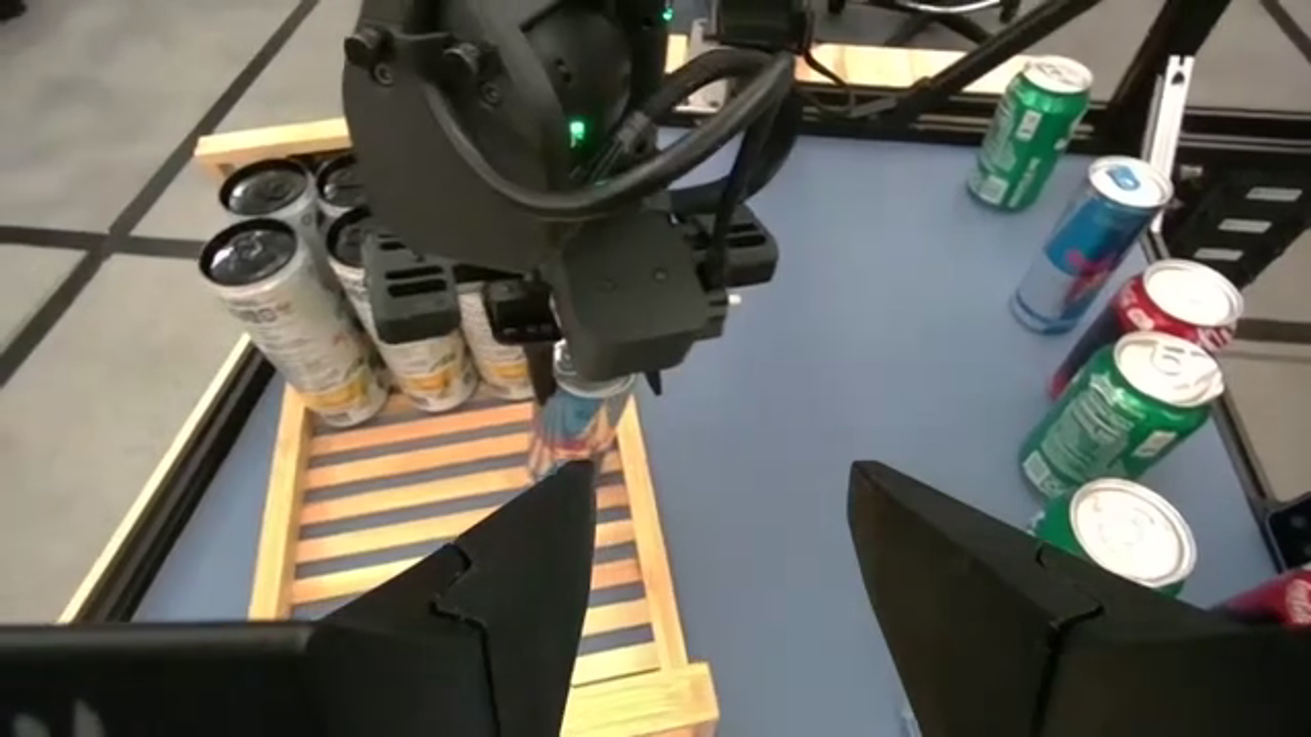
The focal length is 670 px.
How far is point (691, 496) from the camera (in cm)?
45.7
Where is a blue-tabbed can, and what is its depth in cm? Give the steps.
Position in the image: (1127, 193)
Edge pixels: (1059, 224), (1115, 266)
Size in pixels = √((1115 − 1059)² + (266 − 224)²) = 70 px
Real size ≈ 4.9 cm
Depth = focal length × real size / size in pixels = 670 × 4.9 / 70 = 46.9 cm
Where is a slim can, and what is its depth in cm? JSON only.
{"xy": [257, 267], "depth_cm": 37.5}
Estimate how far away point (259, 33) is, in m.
2.528
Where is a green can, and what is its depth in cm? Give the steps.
Position in the image: (1049, 91)
Edge pixels: (996, 114), (1063, 150)
Size in pixels = √((1063 − 996)² + (150 − 114)²) = 76 px
Real size ≈ 6.4 cm
Depth = focal length × real size / size in pixels = 670 × 6.4 / 76 = 56.4 cm
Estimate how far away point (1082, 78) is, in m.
0.530
